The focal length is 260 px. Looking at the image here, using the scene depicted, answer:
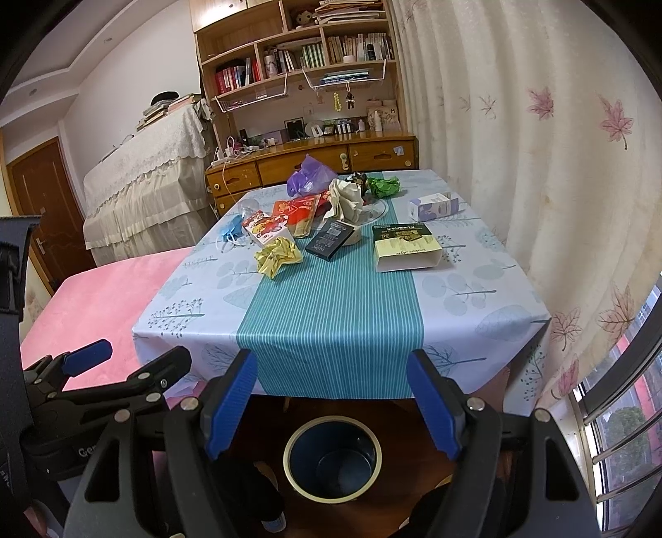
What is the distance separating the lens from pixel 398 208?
1.733 ft

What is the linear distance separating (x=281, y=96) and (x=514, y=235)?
1559 millimetres

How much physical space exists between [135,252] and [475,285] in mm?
2039

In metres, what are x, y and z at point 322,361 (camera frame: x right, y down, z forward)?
(-0.012, 0.095, 0.307)

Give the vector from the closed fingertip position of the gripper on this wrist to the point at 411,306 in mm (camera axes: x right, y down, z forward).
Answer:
(96, -11, 172)

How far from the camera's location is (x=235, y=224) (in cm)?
53.2

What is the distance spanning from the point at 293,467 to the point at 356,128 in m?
1.769

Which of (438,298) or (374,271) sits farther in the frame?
(374,271)

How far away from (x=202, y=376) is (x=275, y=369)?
156 millimetres

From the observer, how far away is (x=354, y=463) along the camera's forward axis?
0.677m

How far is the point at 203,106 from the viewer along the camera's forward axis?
1123mm

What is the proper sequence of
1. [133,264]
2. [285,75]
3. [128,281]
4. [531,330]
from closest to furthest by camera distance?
[531,330] < [128,281] < [133,264] < [285,75]

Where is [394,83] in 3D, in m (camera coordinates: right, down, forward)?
(0.383, -1.236, 1.153)

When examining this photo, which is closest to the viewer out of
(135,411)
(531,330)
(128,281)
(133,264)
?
(135,411)

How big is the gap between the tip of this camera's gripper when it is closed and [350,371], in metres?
0.200

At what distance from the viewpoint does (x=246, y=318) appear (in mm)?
330

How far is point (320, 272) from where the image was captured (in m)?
0.384

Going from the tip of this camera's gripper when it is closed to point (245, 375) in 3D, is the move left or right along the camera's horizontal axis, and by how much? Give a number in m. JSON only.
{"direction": "left", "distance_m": 0.039}

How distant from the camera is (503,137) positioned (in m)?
0.365

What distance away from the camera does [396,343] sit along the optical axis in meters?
0.278

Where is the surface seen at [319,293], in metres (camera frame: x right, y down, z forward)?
(-0.018, 0.011, 0.348)

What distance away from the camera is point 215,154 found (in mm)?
1351

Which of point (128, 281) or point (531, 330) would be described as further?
point (128, 281)

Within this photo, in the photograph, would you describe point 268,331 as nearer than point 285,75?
Yes

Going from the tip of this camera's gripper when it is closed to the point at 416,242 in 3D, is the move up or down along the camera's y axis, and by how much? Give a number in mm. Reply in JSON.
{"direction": "up", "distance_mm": 99}

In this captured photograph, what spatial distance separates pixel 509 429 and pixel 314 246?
0.389 metres

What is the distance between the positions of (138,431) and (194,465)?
0.120 ft
